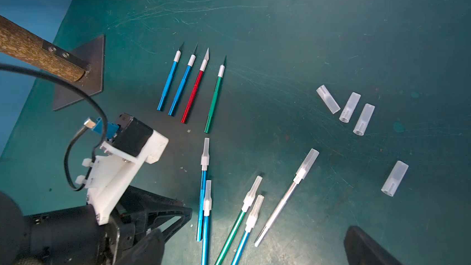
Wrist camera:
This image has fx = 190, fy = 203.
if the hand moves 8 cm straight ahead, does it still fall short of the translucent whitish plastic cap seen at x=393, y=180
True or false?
true

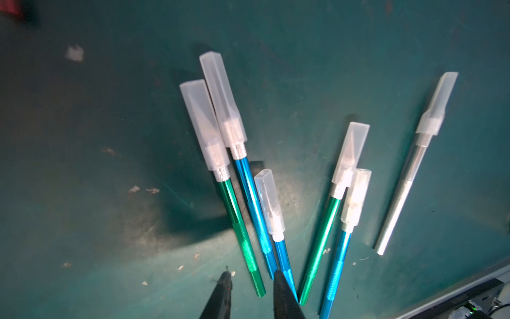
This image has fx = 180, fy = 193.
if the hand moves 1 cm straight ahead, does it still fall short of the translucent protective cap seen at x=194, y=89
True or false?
true

